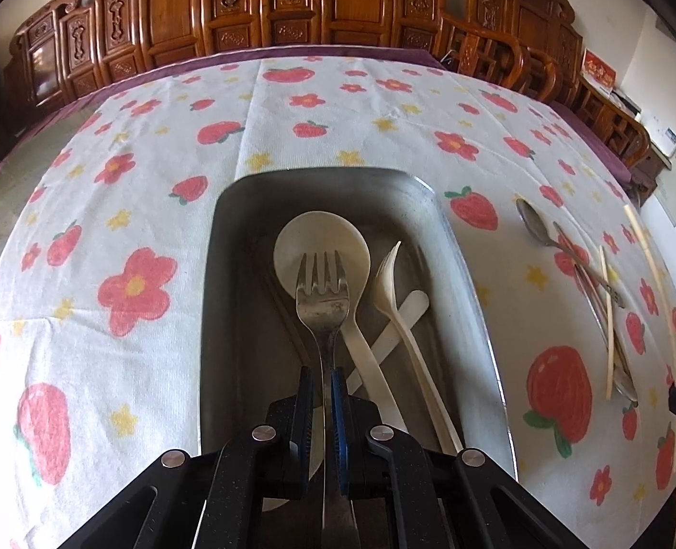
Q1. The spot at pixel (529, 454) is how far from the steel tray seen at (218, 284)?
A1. The 3D distance between the steel tray seen at (218, 284) and the spot at pixel (529, 454) comes to 212 mm.

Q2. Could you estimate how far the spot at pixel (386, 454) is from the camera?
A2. The distance from the camera to the spot at pixel (386, 454) is 68 mm.

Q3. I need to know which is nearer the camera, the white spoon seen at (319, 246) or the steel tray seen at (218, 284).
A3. Out of the white spoon seen at (319, 246) and the steel tray seen at (218, 284), closest to the camera is the steel tray.

